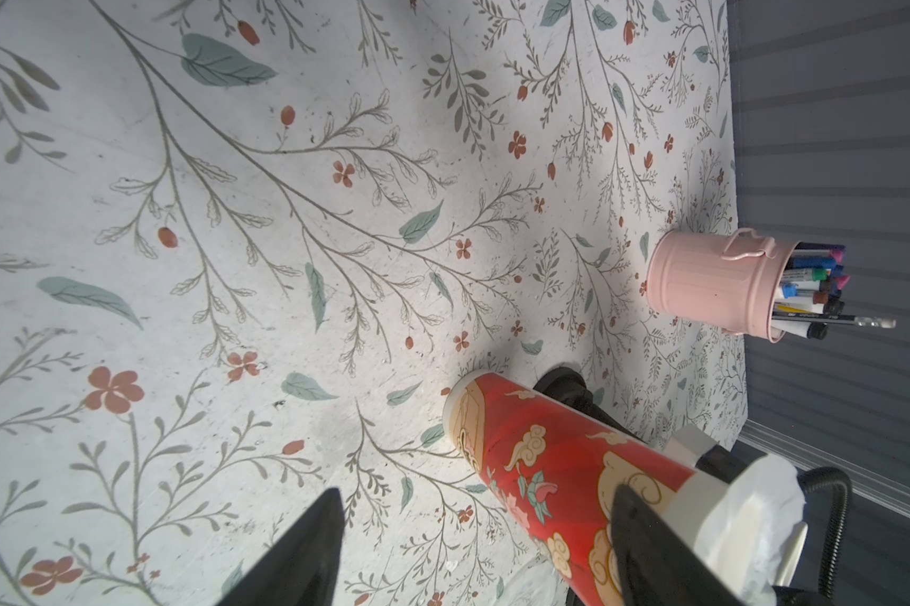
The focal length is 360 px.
- Say whether the pink pen holder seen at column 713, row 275 is left of the gripper. Yes or no?
- No
- Need depth of the pink pen holder from the camera.
- That's 34.7 cm.
